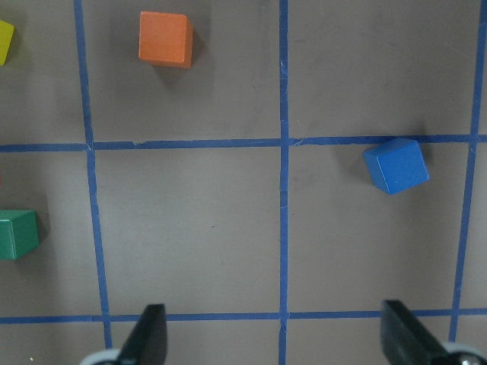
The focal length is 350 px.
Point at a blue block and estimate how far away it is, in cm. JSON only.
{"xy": [394, 163], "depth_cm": 39.6}
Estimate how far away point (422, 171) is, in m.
0.40
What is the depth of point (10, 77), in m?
0.43
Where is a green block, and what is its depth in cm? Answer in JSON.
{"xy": [19, 237], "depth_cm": 42.5}
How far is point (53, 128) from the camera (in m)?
0.44
